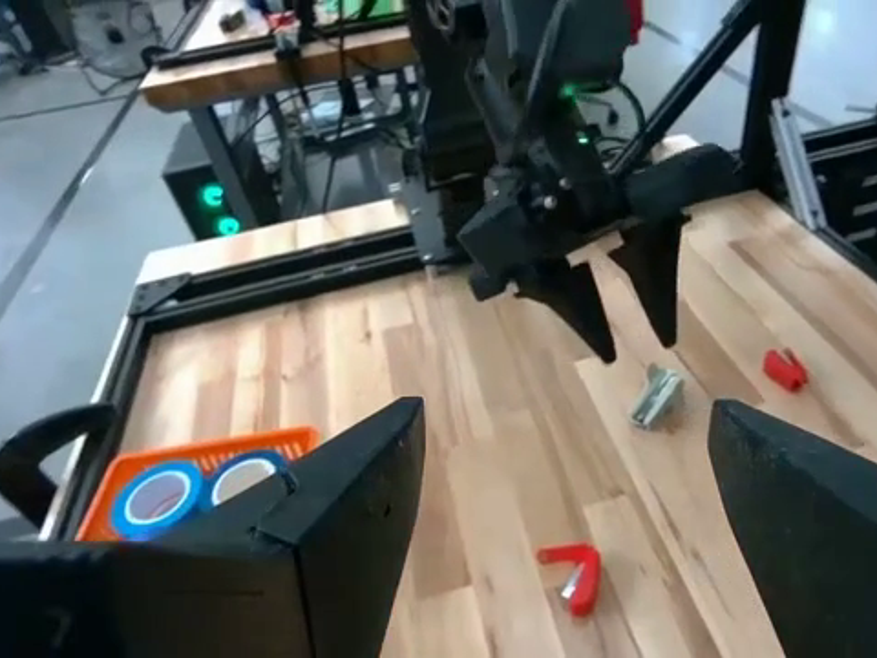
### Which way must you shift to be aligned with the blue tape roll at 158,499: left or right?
left

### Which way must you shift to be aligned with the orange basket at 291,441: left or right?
left

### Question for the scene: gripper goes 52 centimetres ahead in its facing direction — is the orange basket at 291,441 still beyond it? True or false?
false

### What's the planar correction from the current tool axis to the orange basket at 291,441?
left by 18.0 centimetres, down by 17.0 centimetres

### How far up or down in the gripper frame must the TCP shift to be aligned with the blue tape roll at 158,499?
down by 19.4 centimetres

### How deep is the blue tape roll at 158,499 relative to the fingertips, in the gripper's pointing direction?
24.9 centimetres

